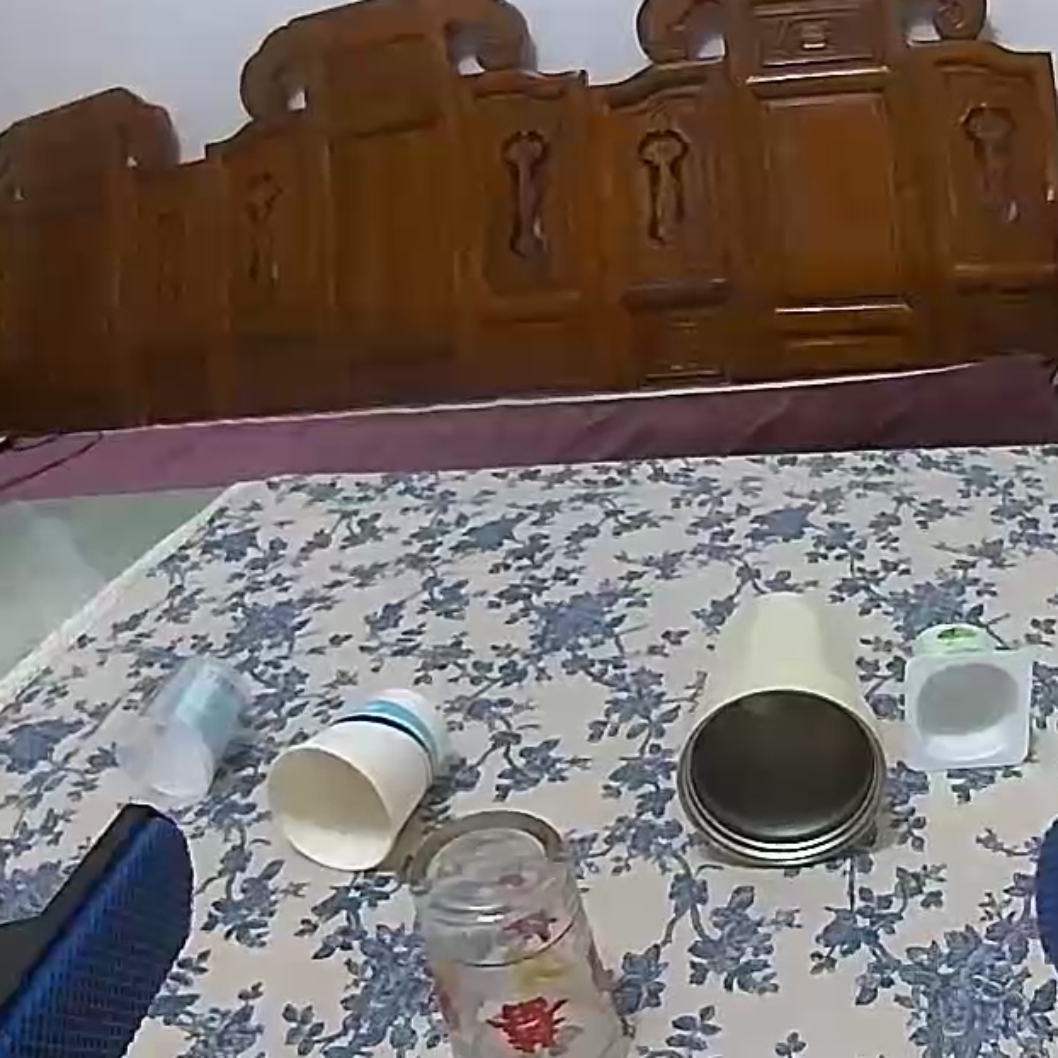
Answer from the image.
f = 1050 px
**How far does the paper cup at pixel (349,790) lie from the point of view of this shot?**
46.6 cm.

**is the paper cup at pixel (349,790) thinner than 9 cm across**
Yes.

